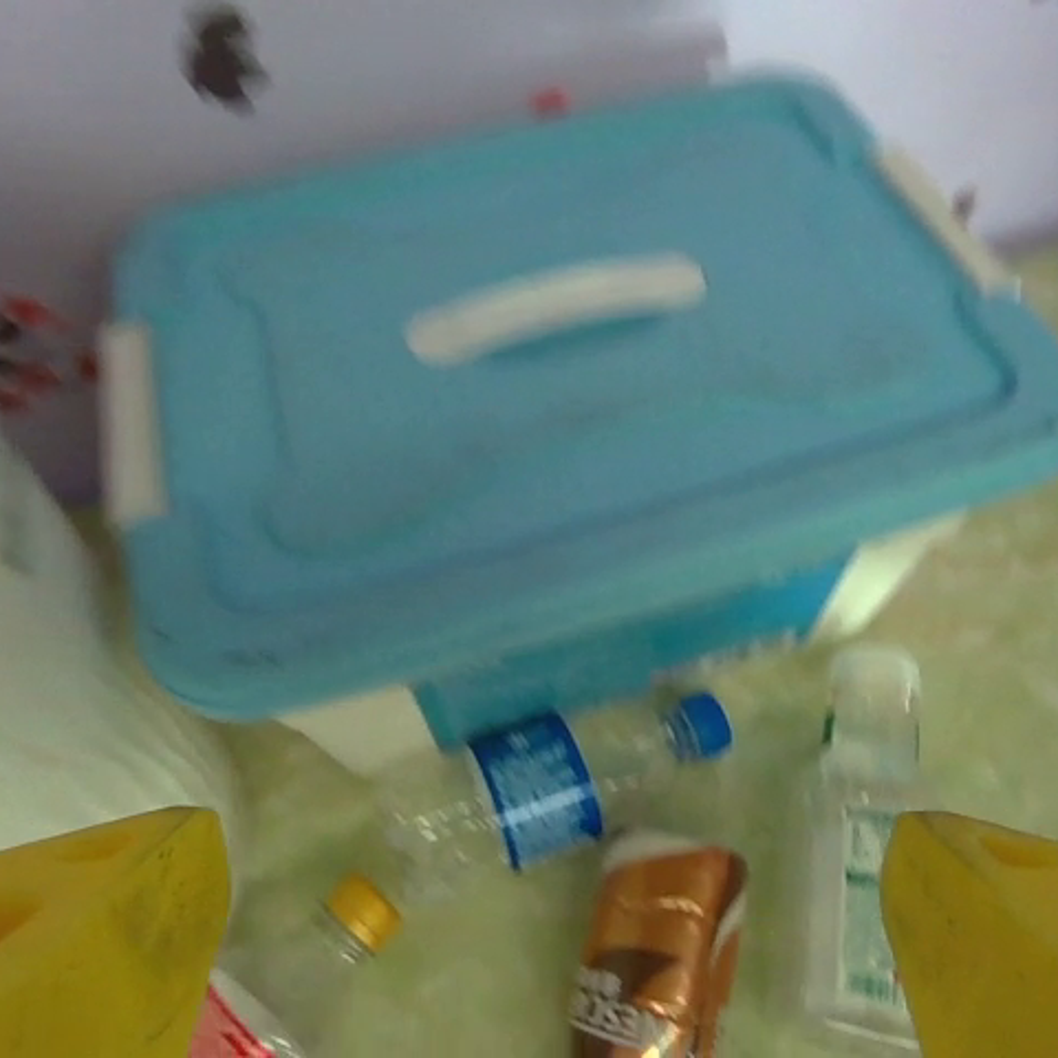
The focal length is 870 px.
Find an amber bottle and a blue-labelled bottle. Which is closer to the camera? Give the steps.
Amber bottle: pixel (653, 979), depth ≈ 31.1 cm
Blue-labelled bottle: pixel (545, 790), depth ≈ 35.2 cm
Compare the depths: 31.1 < 35.2
Answer: amber bottle
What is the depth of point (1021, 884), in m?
0.07
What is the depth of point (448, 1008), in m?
0.36
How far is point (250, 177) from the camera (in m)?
0.40
